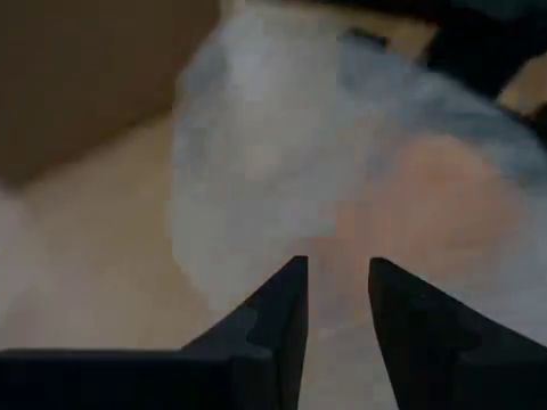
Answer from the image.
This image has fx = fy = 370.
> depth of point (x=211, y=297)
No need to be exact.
About 10 inches.
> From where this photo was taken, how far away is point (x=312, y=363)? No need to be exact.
About 9 inches.
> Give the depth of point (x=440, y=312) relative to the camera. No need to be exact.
About 3 inches.
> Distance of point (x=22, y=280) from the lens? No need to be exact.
About 10 inches.
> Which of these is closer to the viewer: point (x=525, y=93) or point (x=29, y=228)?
Point (x=29, y=228).
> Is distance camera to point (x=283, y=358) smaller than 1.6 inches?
No.
